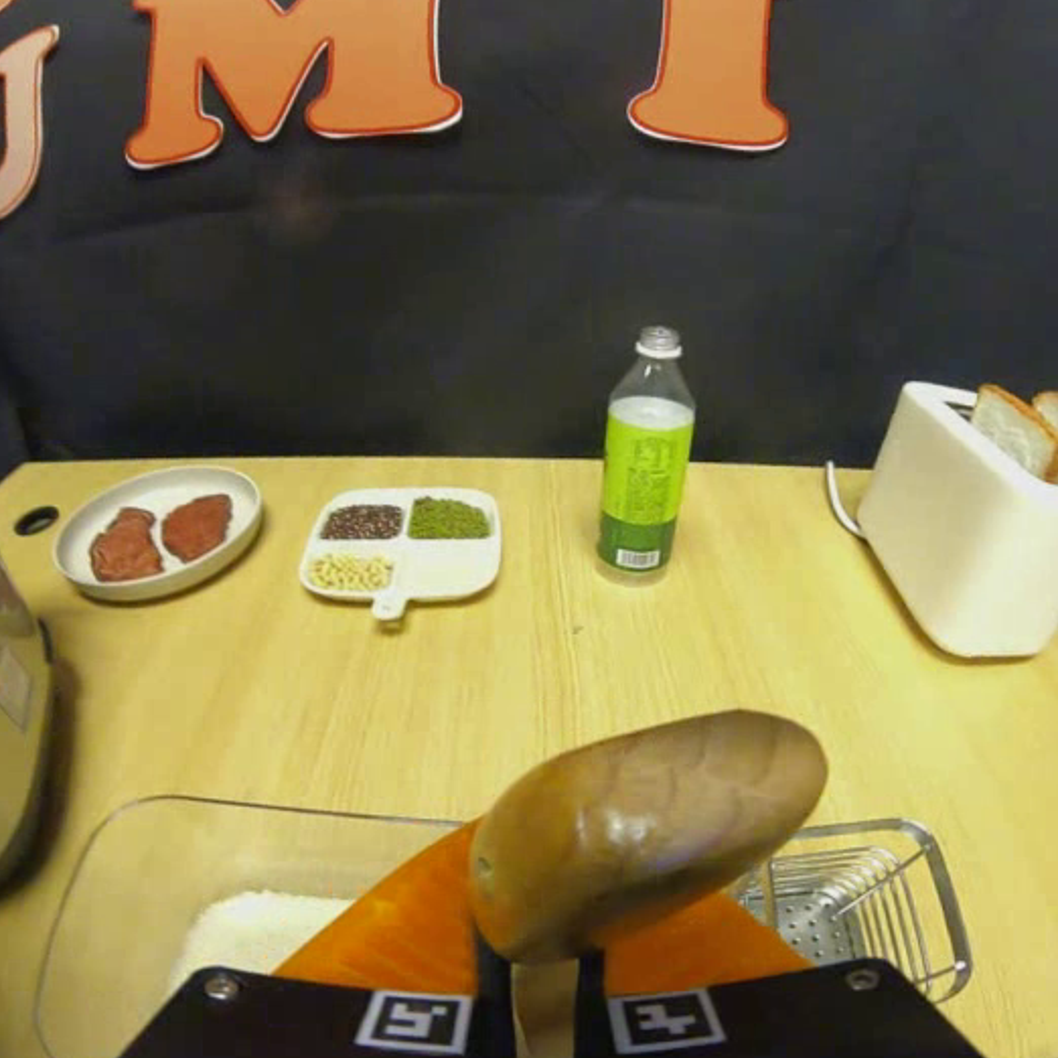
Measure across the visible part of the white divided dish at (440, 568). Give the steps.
Actual size ≈ 16.7 cm
Edges: (303, 554), (499, 554)
Size in pixels = 499 - 303 = 196 px
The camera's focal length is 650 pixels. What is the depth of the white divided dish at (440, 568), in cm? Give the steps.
Depth = focal length × actual size / size in pixels = 650 × 16.7 / 196 = 55.4 cm
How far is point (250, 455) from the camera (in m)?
0.729
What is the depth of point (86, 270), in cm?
55.8
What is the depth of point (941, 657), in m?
0.425
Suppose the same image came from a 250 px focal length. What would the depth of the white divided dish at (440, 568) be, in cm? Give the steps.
Depth = focal length × actual size / size in pixels = 250 × 16.7 / 196 = 21.3 cm
